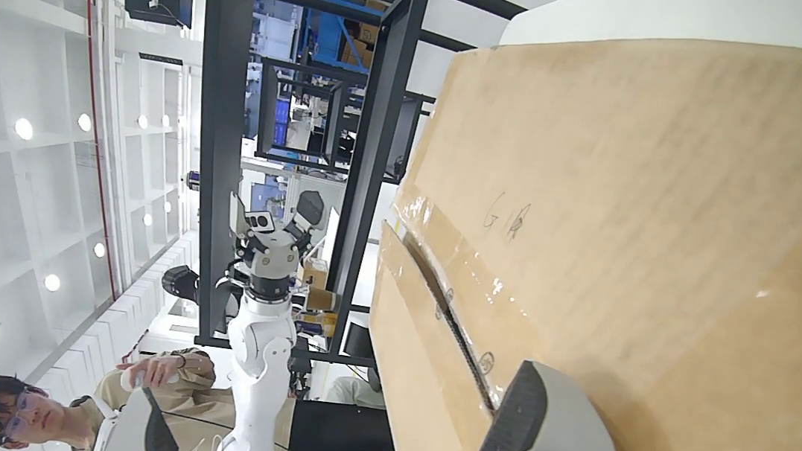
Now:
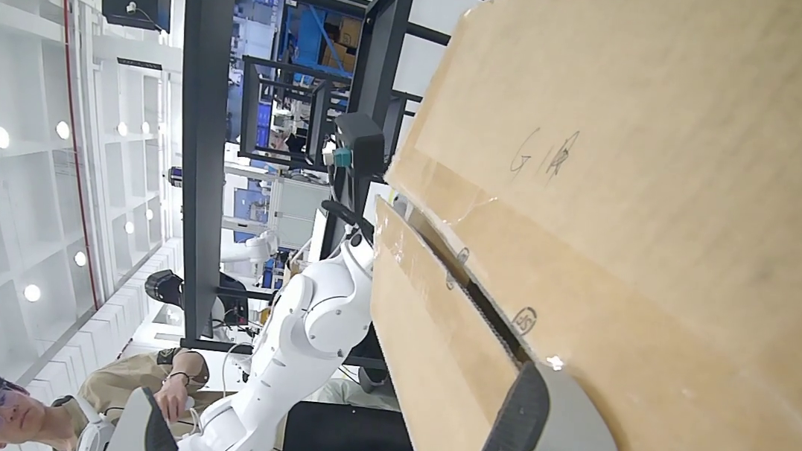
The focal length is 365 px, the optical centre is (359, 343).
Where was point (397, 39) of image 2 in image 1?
[409, 48]
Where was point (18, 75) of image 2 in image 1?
[42, 68]
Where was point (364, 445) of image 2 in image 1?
[369, 444]
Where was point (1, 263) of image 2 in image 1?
[23, 253]
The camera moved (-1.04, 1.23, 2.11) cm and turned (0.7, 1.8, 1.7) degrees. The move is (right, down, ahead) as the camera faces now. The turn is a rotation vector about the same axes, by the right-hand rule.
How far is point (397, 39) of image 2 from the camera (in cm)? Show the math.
Match in image 1: (409, 48)
Lens distortion: too large to triangulate
Depth ≈ 58.8 cm
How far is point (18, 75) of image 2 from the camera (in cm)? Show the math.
Match in image 1: (42, 68)
Lens distortion: too large to triangulate
Depth ≈ 338.0 cm
